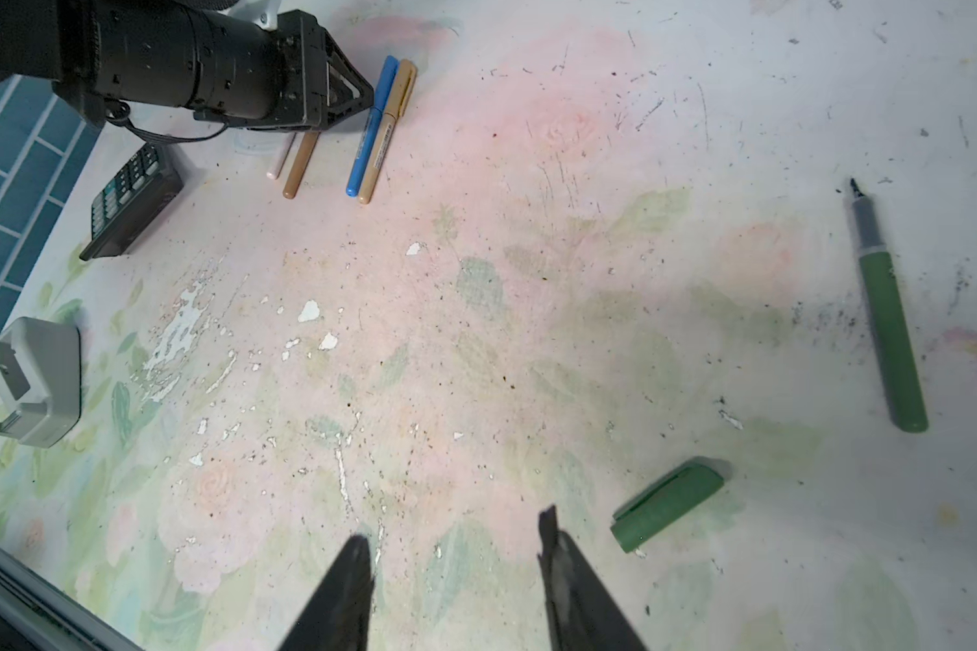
Prompt: If crop_x is updated from the blue pen @ column 390, row 61's center x to the dark green pen @ column 891, row 339's center x, does the crop move toward the right or left?
Response: Right.

Prompt: Which way would you flick the dark green pen @ column 891, row 339, left or right from the camera's view, to widen its gap to the blue pen @ column 390, row 61?
Response: Right.

Prompt: Picture a shutter sliding up over the image from the bottom. Which gets covered first: the blue pen @ column 390, row 61 or the dark green pen @ column 891, row 339?
Response: The dark green pen.

